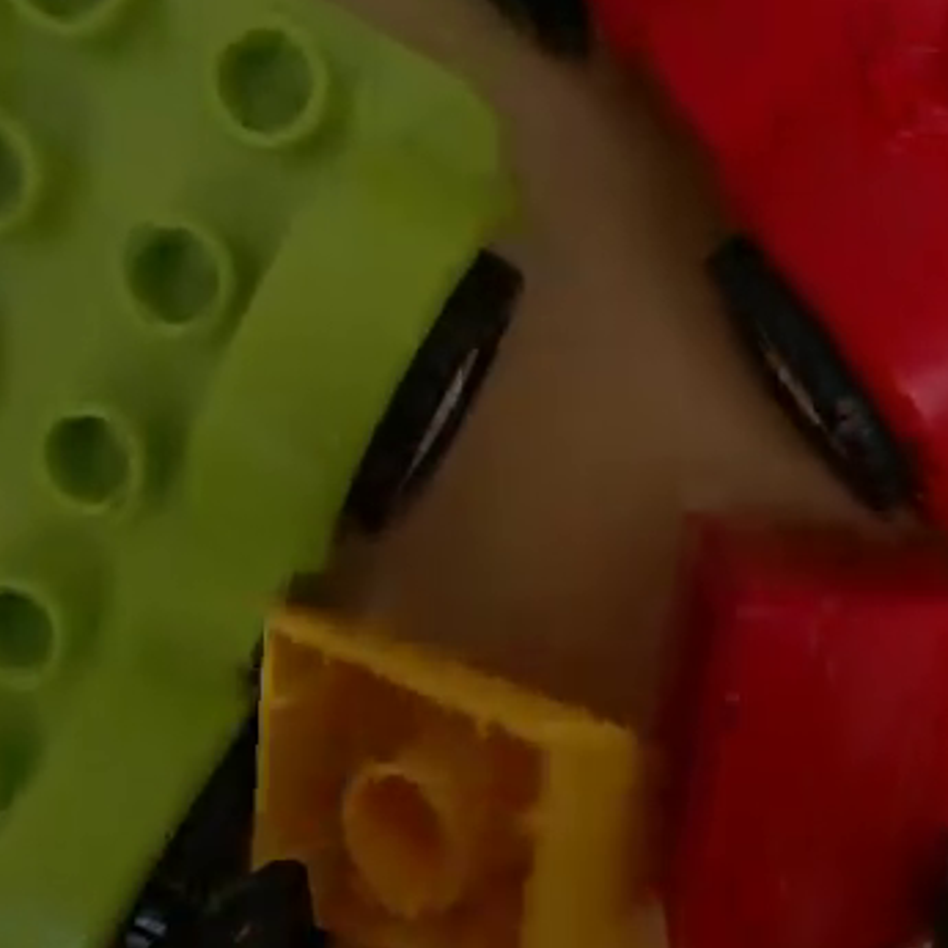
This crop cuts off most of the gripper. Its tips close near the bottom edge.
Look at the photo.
Estimate the gripper-frame move that brings the fingertips to the red brick seen at (842,746). (Unit: metres) Format: JSON Positive means right and down and forward.
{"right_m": 0.018, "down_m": -0.018, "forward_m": 0.002}
The yellow brick seen at (408,828) is on the left or the right of the end effector? Format: JSON
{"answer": "left"}
Vertically, in the gripper's view, how far is the yellow brick seen at (408,828) from the jaws' center line (metres)? Format: JSON Count down as positive.
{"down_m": -0.012}
